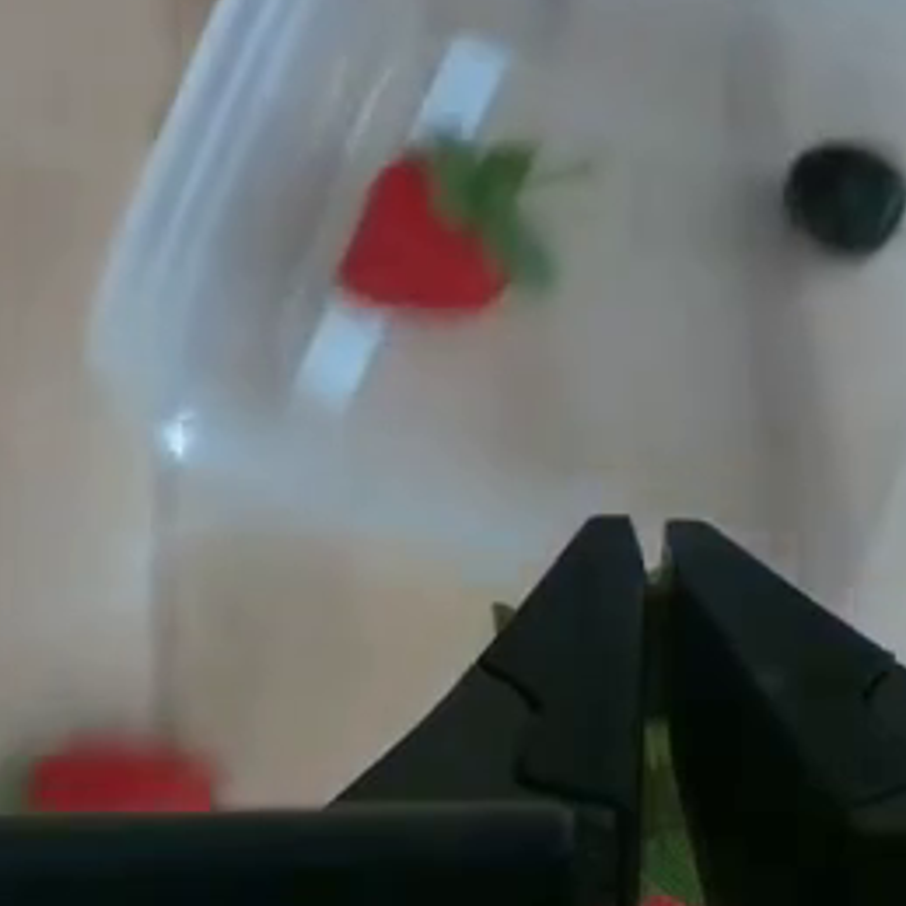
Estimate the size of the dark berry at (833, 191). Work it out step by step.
Physical size ≈ 2.4 cm
Edges: (793, 171), (899, 225)
Apparent size = √((899 - 793)² + (225 - 171)²) = 119 px
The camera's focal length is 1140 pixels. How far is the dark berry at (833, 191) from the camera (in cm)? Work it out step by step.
Depth = focal length · physical size / apparent size = 1140 · 2.4 / 119 = 23.0 cm
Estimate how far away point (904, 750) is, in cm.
6.5
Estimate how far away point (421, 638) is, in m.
0.225
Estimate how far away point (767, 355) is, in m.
0.242
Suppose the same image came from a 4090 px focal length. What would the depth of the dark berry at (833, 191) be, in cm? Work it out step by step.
Depth = focal length · physical size / apparent size = 4090 · 2.4 / 119 = 82.5 cm
